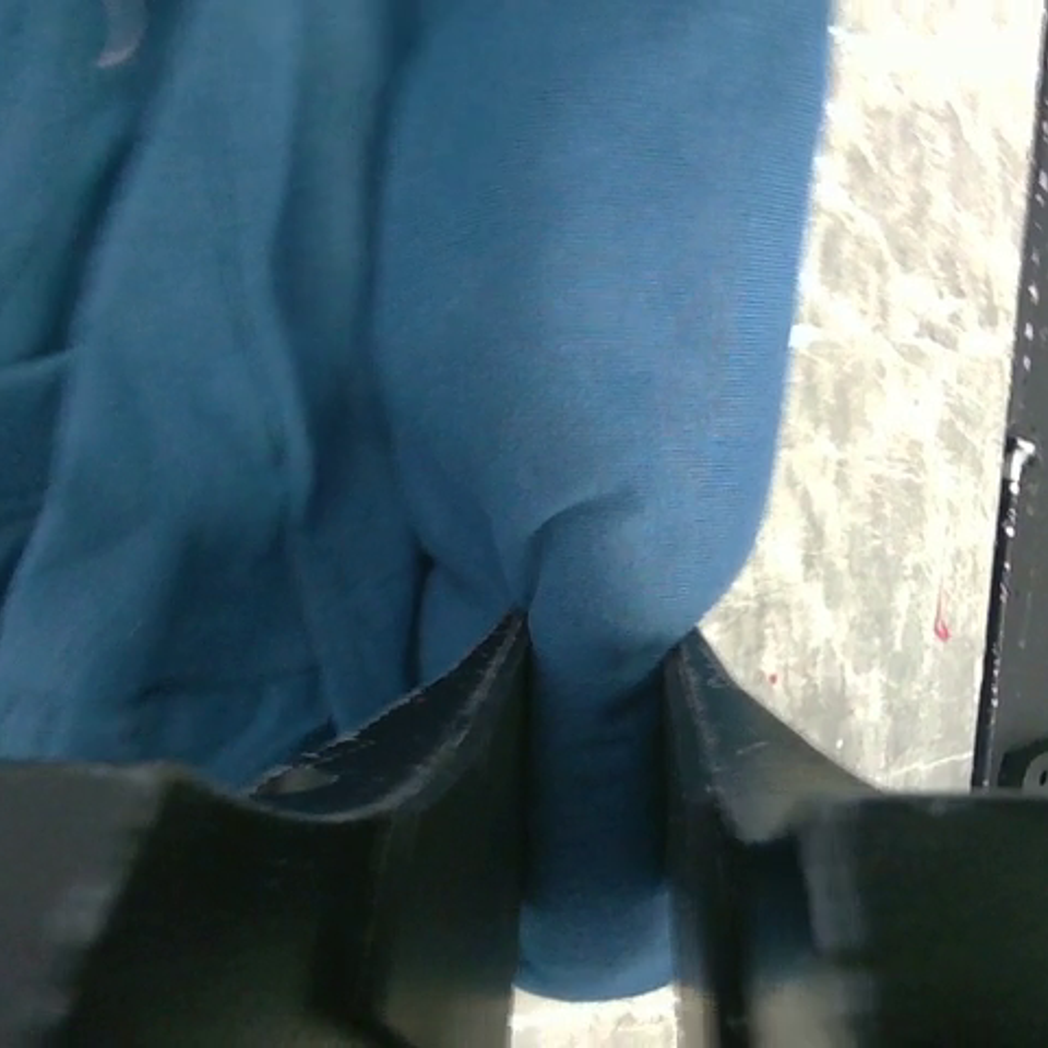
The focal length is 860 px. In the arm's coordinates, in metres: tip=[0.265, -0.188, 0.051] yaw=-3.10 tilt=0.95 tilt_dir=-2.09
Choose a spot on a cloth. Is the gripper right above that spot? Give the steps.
Cloth: at (367, 317)
Going straight down, the gripper lands at: (486, 589)
Gap right in the picture ≈ -0.032 m
Gap up in the picture ≈ 0.053 m
Picture right, in the arm's axes = (cos(yaw), sin(yaw)) = (cos(-3.10), sin(-3.10)) = (-0.999, -0.042)
Picture up, in the arm's axes = (-sin(yaw), cos(yaw)) = (0.042, -0.999)
Move = gap right · picture right + gap up · picture up = -0.032 · (-0.999, -0.042) + 0.053 · (0.042, -0.999) = (0.034, -0.052) m
New position = tip + move = (0.265, -0.188) + (0.034, -0.052) = (0.299, -0.240) m
Length of the move = √(0.034² + (-0.052)²) = 0.062 m
Lined up (within 0.02 m)? 0.062 ≥ 0.02, so no
